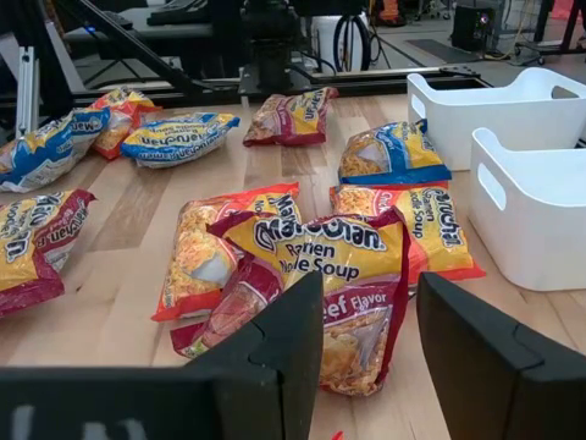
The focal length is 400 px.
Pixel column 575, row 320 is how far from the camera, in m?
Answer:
It's 0.25 m away.
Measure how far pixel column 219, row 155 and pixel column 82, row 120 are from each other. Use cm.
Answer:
Just about 18 cm.
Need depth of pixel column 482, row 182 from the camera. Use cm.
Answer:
About 32 cm from the camera.
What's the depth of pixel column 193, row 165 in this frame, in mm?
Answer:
490 mm from the camera.
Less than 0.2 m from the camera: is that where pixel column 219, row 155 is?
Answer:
no
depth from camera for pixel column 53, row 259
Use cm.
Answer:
Maybe 33 cm.
